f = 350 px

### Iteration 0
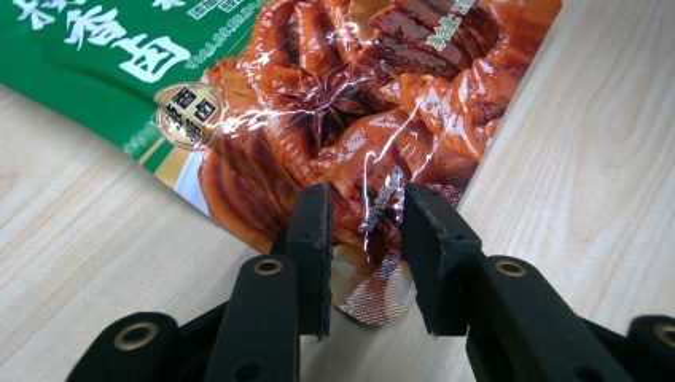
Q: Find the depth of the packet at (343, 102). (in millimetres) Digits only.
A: 119

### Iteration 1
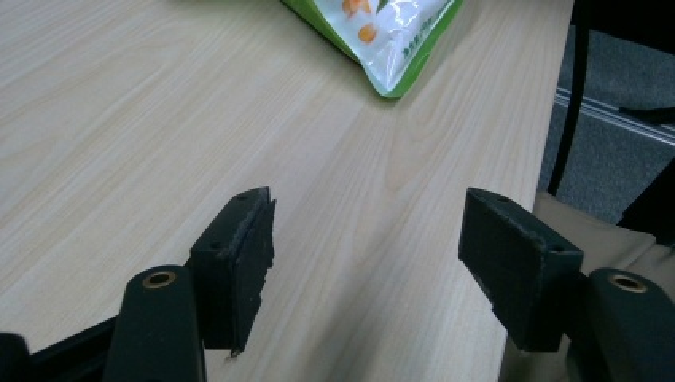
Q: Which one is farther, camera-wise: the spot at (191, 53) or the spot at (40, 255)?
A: spot at (191, 53)
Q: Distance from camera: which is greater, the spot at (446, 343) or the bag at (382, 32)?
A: bag at (382, 32)
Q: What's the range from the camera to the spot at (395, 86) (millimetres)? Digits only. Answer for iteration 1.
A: 206
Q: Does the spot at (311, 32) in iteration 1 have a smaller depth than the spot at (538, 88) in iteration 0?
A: no
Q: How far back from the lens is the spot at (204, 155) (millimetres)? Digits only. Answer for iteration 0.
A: 115
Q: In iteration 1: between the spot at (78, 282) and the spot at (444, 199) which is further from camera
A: spot at (444, 199)
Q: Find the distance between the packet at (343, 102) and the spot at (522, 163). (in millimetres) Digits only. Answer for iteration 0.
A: 71
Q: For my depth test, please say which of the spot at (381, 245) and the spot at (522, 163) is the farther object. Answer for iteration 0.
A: spot at (522, 163)
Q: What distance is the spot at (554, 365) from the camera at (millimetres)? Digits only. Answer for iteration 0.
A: 45
